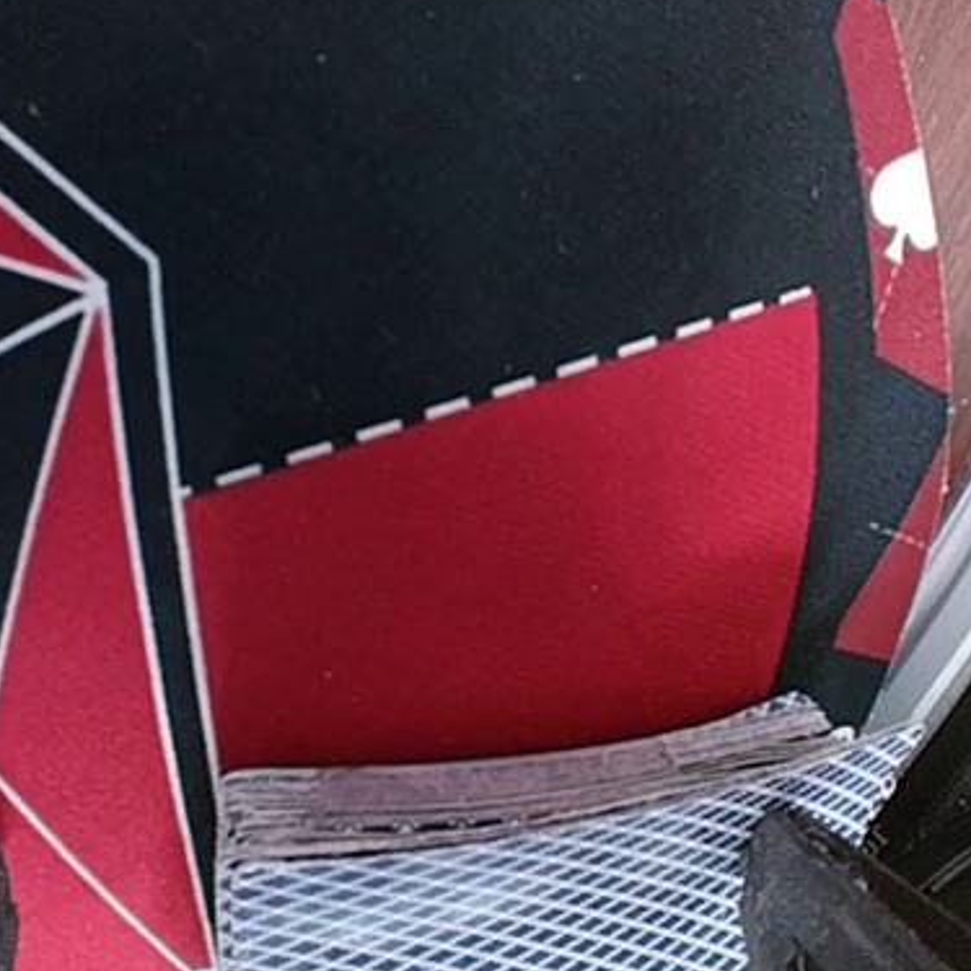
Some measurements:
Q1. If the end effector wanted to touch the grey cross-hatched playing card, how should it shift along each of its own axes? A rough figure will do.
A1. 0.02 metres to the right, 0.01 metres down, 0.00 metres forward

